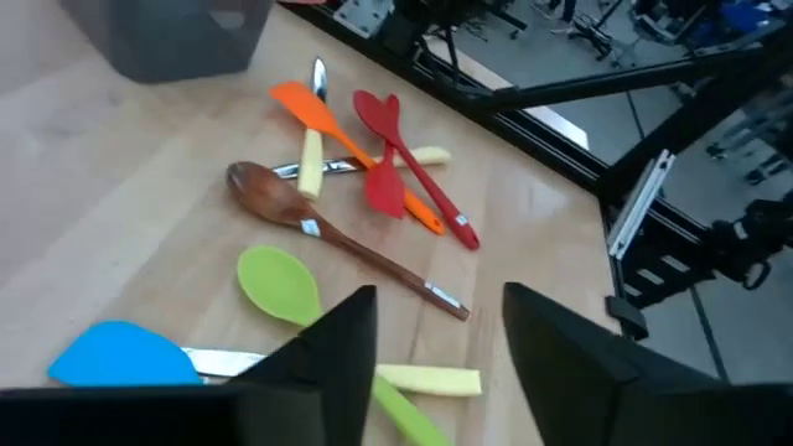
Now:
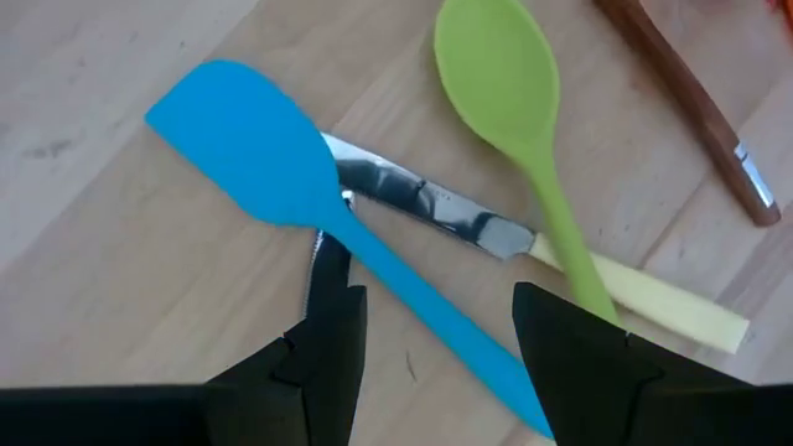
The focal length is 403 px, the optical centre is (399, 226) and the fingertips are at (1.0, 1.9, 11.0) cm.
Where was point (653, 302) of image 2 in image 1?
[422, 379]
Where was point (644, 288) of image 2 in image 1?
[417, 374]
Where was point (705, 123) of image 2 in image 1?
[403, 277]
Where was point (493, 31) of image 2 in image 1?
[271, 265]
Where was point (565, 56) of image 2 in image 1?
[318, 268]
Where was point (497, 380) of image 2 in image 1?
out of view
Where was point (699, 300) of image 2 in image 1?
[450, 370]
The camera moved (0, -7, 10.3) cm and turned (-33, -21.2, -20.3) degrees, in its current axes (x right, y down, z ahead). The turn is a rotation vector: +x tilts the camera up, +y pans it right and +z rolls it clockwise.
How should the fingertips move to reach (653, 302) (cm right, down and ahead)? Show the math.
In image 1: (422, 379)
Lens distortion: small
With the camera's turn undone = (422, 379) rotated by (33, 21.2, 20.3) degrees = (562, 170)
Disparity in y = 170 - 302 = -132 px
Pixels from centre = 170 - 226 = -56 px
Depth = (focal length * move down - pixels from centre * move ahead) / disparity = (403 * (-7) - (-56) * 10.3) / (-132) = (-2821 - (-576.8)) / (-132) = -2244.2 / (-132) = 17.0 cm
Right of the camera ~ 10.9 cm
Down from the camera ~ 3.2 cm
Offset = (right, down, depth) - fingertips = (10.9, 3.2, 17.0) - (1.0, 1.9, 11.0) = (9.9, 1.3, 6.0) cm
Between the fingers? no
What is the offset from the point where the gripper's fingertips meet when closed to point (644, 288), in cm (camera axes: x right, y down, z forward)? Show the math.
In image 1: (417, 374)
Lens distortion: small
With the camera's turn undone = (417, 374) rotated by (33, 21.2, 20.3) degrees = (559, 164)
Disparity in y = 164 - 288 = -124 px
Pixels from centre = 164 - 226 = -62 px
Depth = (focal length * move down - pixels from centre * move ahead) / disparity = (403 * (-7) - (-62) * 10.3) / (-124) = (-2821 - (-638.6)) / (-124) = -2182.4 / (-124) = 17.6 cm
Right of the camera = (x - centre x) * depth / focal length = (644 - 399) * 17.6 / 403 = 10.7 cm
Down from the camera = (y - centre y) * depth / focal length = (288 - 226) * 17.6 / 403 = 2.7 cm
Offset = (right, down, depth) - fingertips = (10.7, 2.7, 17.6) - (1.0, 1.9, 11.0) = (9.7, 0.8, 6.6) cm
Between the fingers? no
